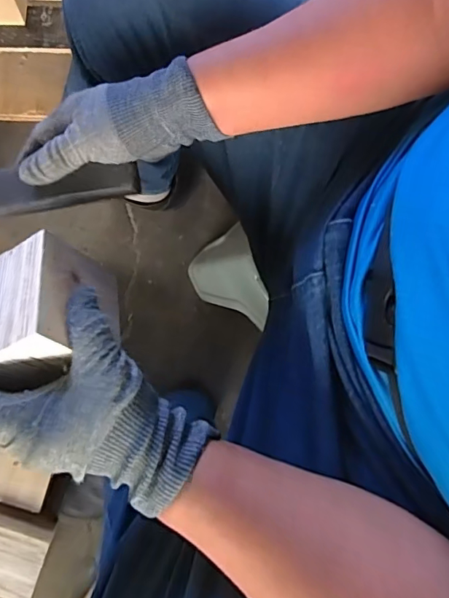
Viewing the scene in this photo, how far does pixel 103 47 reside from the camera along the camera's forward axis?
0.39 meters

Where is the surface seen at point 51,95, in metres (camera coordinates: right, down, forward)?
(-0.263, -0.309, 0.646)

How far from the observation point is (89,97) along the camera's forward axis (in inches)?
13.61

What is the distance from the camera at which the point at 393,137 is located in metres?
0.38

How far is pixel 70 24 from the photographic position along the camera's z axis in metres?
0.40

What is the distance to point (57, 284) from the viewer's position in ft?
1.16

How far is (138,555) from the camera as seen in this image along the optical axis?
45.4 centimetres

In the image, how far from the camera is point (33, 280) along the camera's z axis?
34.3 centimetres

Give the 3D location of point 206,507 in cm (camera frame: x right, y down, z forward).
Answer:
(-1.5, 12.1, 35.5)

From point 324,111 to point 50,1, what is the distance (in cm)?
47.7

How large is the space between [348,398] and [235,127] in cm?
21.7

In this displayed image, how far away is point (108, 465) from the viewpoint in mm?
359

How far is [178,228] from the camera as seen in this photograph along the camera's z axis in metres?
0.83

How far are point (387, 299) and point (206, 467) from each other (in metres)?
0.16

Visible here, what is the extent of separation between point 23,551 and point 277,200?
59.8 cm

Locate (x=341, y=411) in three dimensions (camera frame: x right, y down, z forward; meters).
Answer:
(0.082, 0.070, 0.399)

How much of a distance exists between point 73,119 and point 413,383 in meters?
0.29

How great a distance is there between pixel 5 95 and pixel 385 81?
21.96 inches
